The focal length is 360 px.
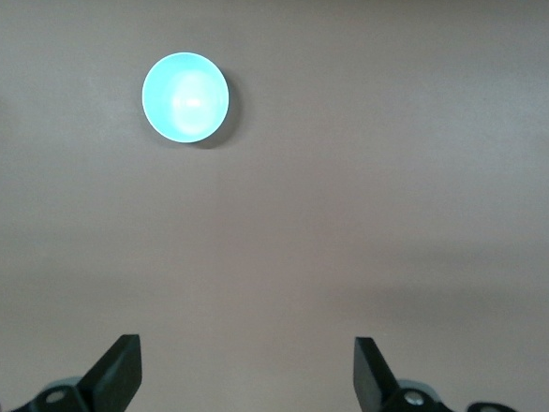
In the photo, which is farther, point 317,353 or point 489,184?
point 317,353

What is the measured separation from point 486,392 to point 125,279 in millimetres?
609

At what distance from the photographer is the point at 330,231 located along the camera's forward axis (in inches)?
21.77

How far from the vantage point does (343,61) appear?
52.5 centimetres

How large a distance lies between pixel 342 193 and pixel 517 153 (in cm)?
26.3

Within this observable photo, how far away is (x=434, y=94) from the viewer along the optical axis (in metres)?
0.53

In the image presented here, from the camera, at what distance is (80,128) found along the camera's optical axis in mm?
548

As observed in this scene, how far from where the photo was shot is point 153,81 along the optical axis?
19.72 inches

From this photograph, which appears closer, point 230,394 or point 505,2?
point 505,2

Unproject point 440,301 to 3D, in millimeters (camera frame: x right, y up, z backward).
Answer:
(259, -150, -559)

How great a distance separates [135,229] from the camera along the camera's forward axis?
22.16 inches

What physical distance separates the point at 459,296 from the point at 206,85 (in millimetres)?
499

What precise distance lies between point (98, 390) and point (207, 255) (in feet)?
1.49

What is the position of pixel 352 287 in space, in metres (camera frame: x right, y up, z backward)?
(0.122, -0.128, -0.561)

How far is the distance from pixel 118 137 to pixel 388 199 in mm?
417

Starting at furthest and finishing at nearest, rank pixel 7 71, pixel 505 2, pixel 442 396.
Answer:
pixel 442 396
pixel 7 71
pixel 505 2

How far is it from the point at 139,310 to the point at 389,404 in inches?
21.60

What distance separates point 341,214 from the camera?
1.802 feet

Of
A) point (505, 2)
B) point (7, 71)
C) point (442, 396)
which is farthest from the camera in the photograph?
point (442, 396)

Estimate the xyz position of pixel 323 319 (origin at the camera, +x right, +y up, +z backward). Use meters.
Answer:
(0.078, -0.180, -0.569)

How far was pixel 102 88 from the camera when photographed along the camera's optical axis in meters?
0.54

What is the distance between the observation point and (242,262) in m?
0.56
